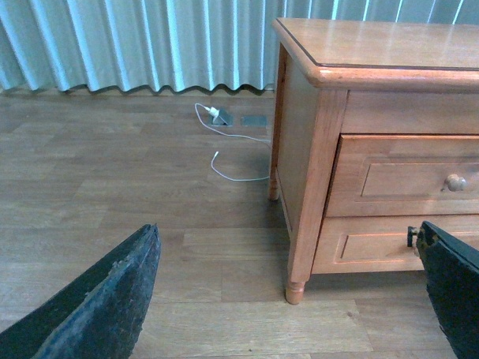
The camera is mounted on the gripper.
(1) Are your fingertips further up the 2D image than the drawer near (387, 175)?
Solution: No.
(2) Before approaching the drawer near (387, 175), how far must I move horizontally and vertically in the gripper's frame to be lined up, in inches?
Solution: 8 inches right, 7 inches down.
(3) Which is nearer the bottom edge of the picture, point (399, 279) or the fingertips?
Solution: Point (399, 279).
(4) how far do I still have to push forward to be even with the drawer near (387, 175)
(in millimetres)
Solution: 331 millimetres.
